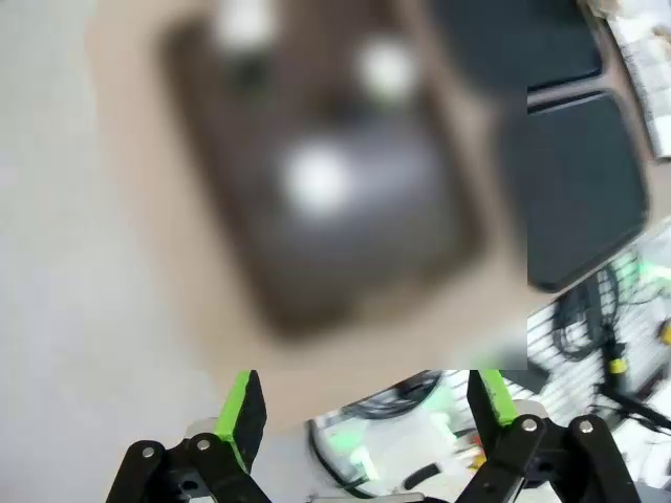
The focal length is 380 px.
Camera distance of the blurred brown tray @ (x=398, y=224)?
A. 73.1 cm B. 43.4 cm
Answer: B. 43.4 cm
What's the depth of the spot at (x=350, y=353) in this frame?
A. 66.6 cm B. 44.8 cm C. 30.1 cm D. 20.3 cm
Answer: B. 44.8 cm
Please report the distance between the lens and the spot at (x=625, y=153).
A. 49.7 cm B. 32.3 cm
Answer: A. 49.7 cm
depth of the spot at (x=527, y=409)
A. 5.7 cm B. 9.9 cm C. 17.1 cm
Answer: B. 9.9 cm
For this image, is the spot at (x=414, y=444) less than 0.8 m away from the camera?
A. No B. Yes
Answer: B. Yes
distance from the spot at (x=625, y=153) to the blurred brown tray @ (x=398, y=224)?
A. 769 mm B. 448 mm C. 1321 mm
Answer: B. 448 mm
